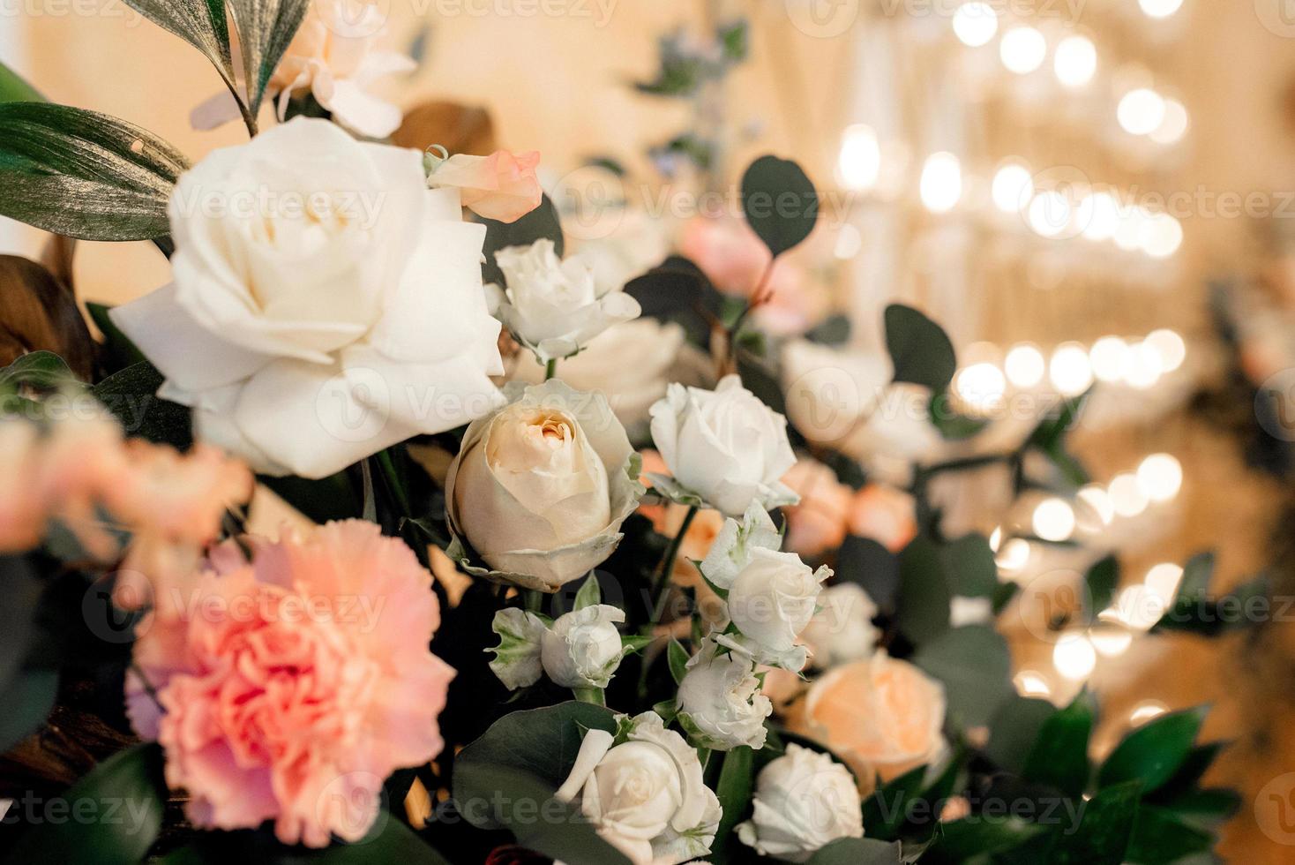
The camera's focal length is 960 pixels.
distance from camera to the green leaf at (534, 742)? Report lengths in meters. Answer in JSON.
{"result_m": 0.229}
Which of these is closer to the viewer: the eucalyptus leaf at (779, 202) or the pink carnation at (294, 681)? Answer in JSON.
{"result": "pink carnation"}
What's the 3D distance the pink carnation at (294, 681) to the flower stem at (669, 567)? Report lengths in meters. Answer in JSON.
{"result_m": 0.121}
